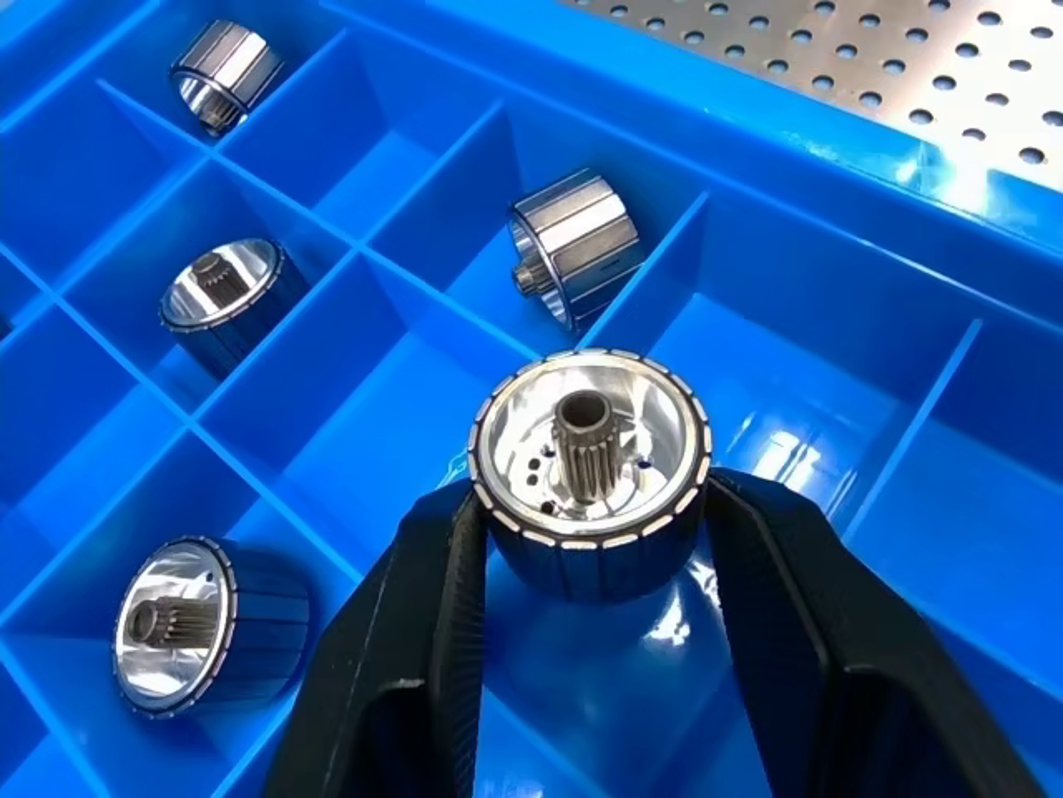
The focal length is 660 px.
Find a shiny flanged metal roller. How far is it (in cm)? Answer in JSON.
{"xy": [592, 444], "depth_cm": 9.7}
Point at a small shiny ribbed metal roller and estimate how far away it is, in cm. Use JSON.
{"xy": [223, 75], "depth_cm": 18.4}
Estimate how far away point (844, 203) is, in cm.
11.2
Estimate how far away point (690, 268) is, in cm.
14.7
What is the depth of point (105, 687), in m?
0.125
